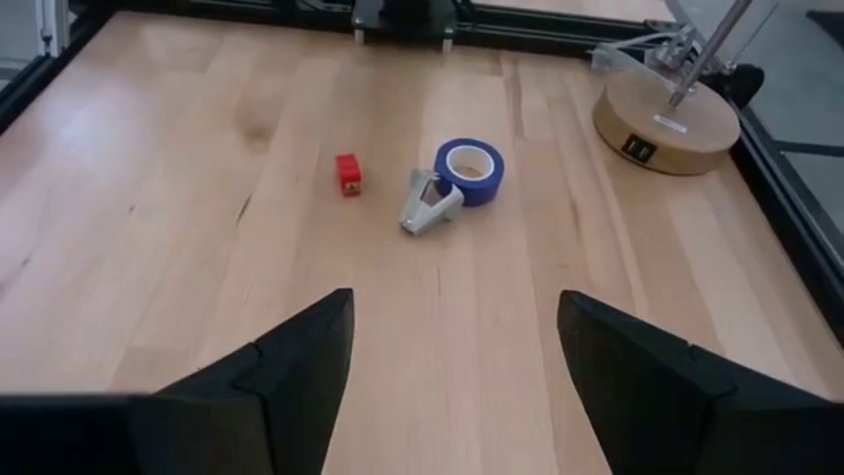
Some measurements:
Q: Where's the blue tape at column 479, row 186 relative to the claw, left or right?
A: Right.
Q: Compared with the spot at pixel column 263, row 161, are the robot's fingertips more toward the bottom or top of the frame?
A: Bottom.
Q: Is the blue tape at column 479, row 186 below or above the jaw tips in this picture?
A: Above.
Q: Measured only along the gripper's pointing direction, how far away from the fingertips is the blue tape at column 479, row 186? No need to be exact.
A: Approx. 10 inches.
